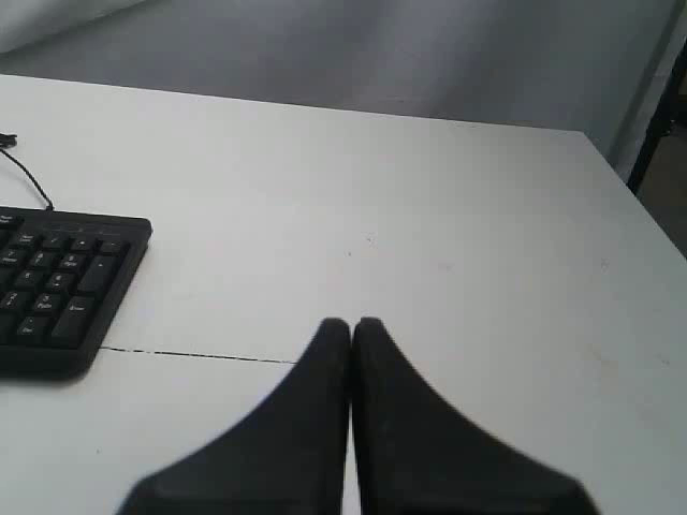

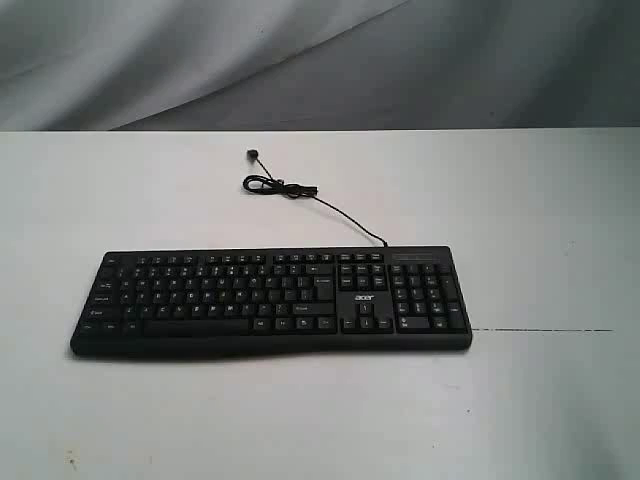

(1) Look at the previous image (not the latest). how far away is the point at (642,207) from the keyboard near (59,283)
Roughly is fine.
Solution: 52 cm.
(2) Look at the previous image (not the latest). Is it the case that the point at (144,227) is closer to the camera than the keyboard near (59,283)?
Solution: No.
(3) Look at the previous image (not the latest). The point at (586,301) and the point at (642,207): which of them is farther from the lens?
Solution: The point at (642,207).
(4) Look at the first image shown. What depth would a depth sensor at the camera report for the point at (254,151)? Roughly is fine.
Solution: 55 cm.
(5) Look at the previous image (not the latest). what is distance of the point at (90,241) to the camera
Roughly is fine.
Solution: 37 cm.
